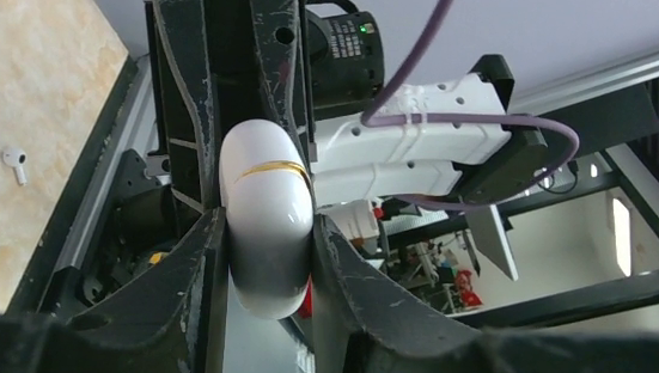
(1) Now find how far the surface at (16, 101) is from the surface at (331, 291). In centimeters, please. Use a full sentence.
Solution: Measured in 3D, the distance from the surface at (331, 291) to the surface at (16, 101) is 42.9cm.
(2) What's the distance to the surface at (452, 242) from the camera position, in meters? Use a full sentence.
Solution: The surface at (452, 242) lies at roughly 5.917m from the camera.
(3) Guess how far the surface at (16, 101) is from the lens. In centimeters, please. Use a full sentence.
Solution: The distance from the camera to the surface at (16, 101) is 41.3cm.
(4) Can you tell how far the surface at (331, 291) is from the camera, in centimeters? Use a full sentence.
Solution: The surface at (331, 291) lies at roughly 9.3cm from the camera.
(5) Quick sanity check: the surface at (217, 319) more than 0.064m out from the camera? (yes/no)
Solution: yes
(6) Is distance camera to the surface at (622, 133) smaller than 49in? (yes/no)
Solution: yes
